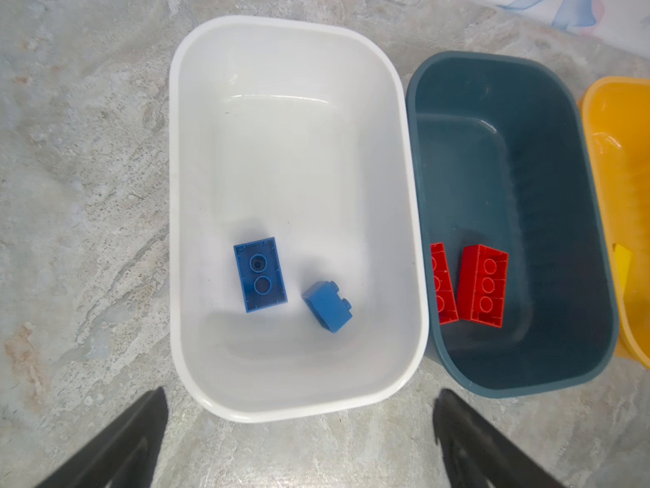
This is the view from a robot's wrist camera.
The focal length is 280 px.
Of the blue lego at (257, 255) and the white tub at (290, 155), the one with the larger depth is the white tub.
The width across the white tub at (290, 155) works out to 0.162 metres.
Physically, the white tub at (290, 155) is about 0.245 metres in length.
